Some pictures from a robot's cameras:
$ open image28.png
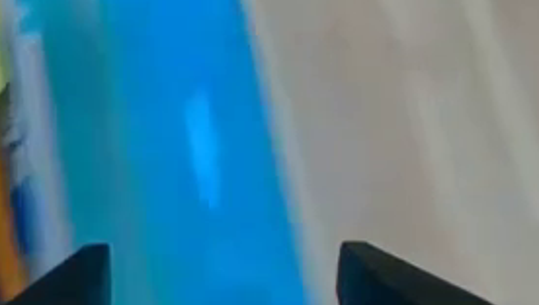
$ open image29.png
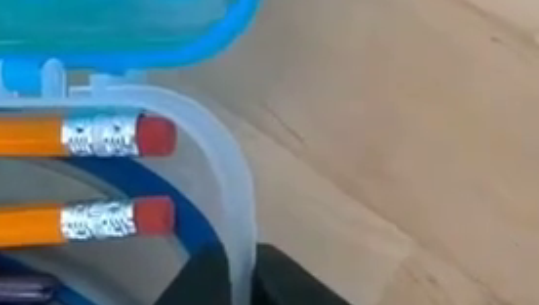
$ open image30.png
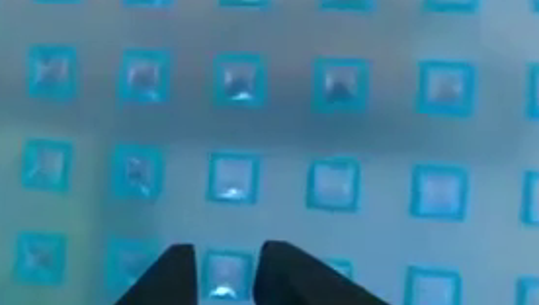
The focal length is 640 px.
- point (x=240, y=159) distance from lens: 12.4 cm.
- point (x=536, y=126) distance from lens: 12.6 cm.
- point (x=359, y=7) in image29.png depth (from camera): 14.5 cm.
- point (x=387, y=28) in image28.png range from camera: 29.0 cm.
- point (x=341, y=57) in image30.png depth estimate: 12.6 cm.
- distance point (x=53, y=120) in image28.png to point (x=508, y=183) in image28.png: 19.2 cm.
